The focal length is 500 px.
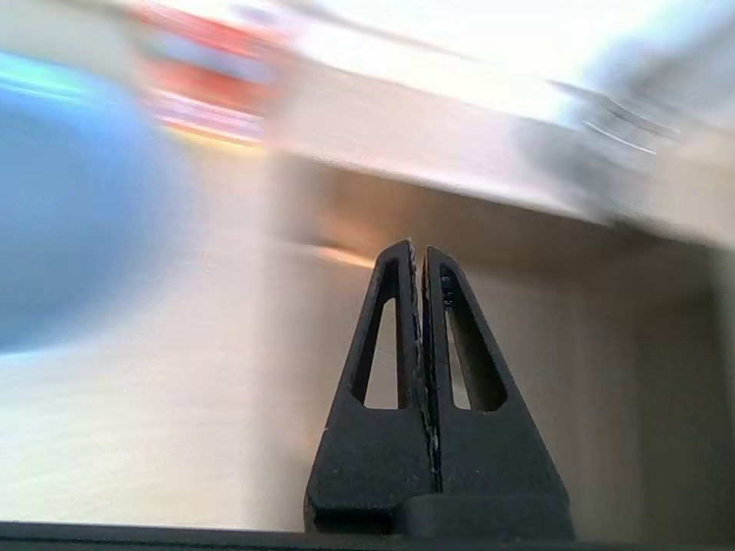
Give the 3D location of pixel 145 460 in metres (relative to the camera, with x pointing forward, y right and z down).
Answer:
(0.318, -0.144, 0.121)

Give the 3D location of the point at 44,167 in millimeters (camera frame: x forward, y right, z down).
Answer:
(339, -224, -75)

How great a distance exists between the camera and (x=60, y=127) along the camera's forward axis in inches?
13.59

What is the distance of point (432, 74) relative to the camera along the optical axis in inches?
17.54

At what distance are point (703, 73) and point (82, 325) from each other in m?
0.547

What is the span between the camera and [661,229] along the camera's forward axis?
538mm

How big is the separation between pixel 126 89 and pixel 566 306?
57.4 centimetres

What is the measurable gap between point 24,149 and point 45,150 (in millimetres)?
13

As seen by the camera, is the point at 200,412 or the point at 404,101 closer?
the point at 200,412

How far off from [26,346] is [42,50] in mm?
214

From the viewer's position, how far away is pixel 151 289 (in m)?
0.343

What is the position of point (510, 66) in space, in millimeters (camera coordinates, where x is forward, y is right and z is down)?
(437, 126, -184)

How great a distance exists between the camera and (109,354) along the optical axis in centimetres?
32.5

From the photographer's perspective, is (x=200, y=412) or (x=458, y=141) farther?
(x=458, y=141)

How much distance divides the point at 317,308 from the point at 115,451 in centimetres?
16.9

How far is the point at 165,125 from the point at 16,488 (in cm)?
26.3

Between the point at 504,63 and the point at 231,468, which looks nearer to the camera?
the point at 231,468

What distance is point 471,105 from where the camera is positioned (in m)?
0.478

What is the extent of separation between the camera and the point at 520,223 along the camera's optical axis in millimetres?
513

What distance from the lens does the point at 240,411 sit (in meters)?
0.344

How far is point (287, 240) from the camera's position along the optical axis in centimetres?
38.6
